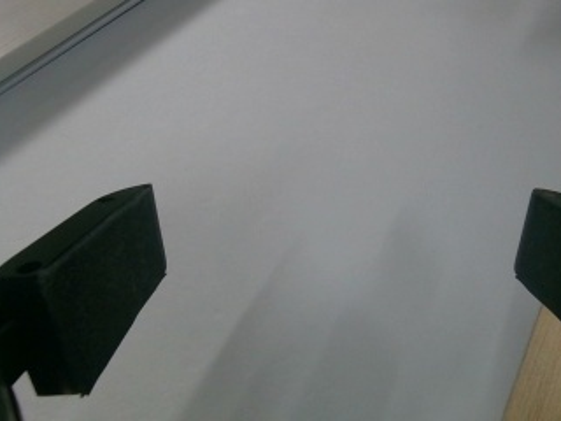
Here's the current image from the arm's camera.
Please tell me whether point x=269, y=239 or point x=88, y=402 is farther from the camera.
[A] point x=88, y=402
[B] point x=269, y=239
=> [B]
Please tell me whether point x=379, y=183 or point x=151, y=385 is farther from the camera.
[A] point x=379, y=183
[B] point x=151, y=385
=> [A]
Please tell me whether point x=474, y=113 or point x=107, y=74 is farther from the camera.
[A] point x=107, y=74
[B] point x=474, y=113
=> [A]
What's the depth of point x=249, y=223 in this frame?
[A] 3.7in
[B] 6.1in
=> [B]
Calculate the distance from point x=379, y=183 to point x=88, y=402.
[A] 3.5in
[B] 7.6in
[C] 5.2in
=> [C]
